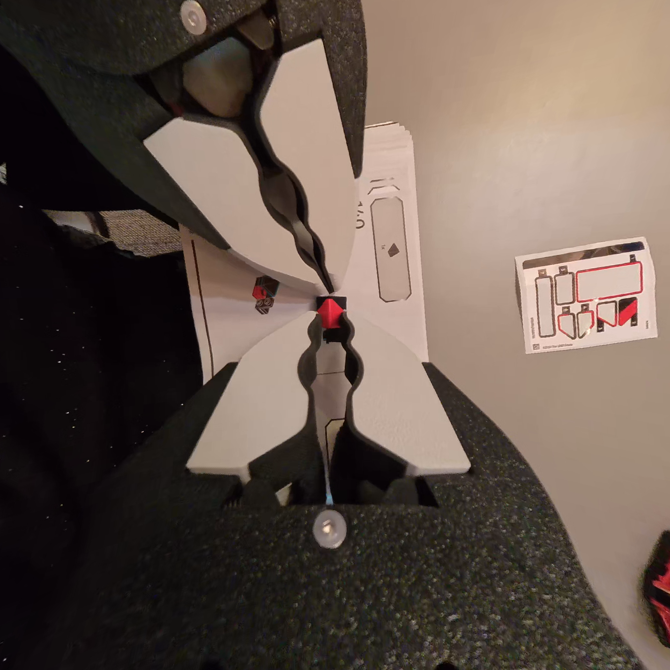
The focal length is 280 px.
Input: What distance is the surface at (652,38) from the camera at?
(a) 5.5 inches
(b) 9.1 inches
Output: (a)
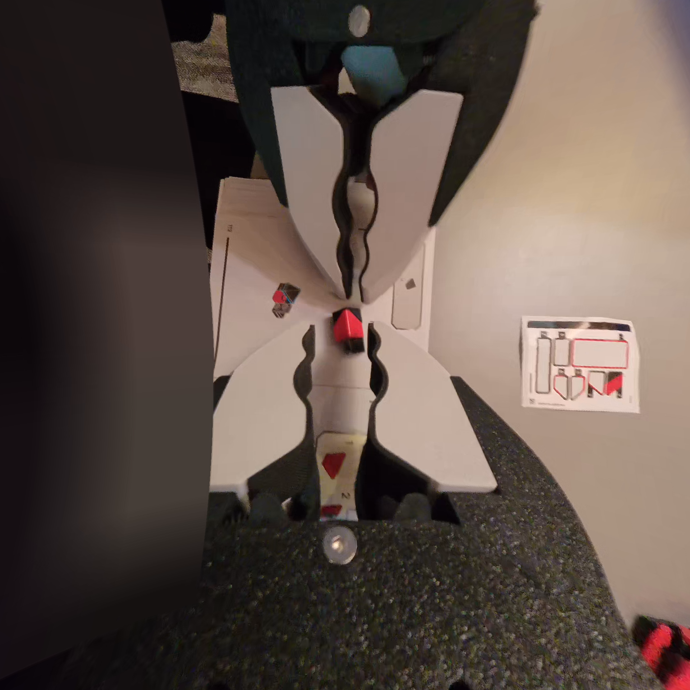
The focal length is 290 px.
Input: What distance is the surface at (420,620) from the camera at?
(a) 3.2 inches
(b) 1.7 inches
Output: (b)
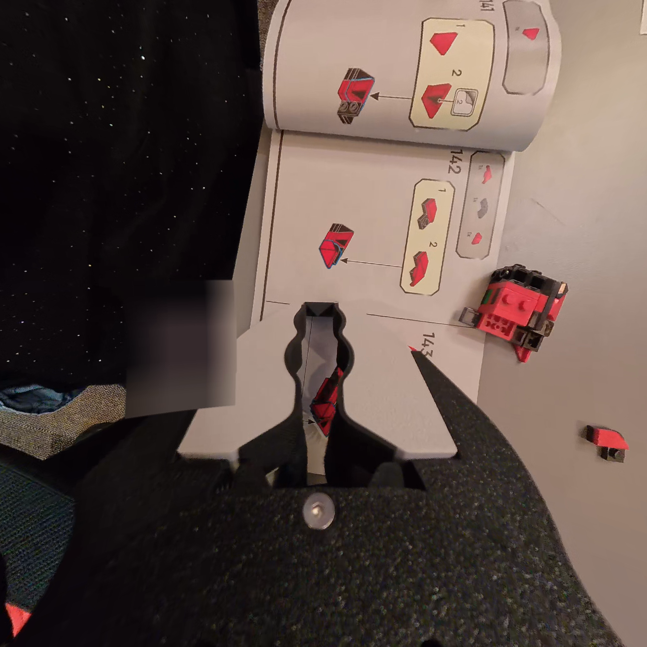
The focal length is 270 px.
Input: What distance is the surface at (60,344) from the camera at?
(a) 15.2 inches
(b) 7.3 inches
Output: (b)
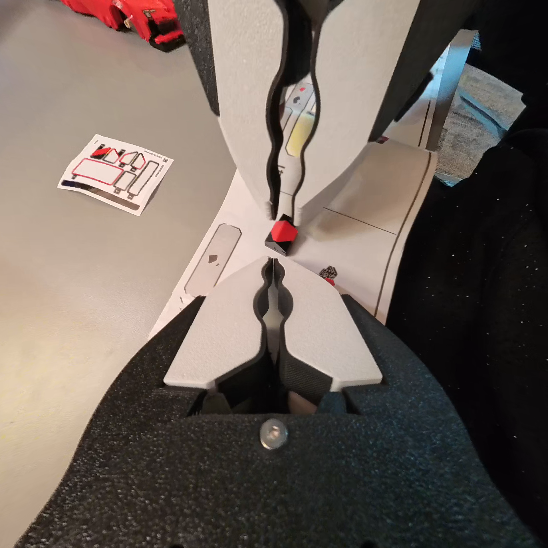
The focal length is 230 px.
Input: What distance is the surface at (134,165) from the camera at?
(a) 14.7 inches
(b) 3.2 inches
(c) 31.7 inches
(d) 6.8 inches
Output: (d)
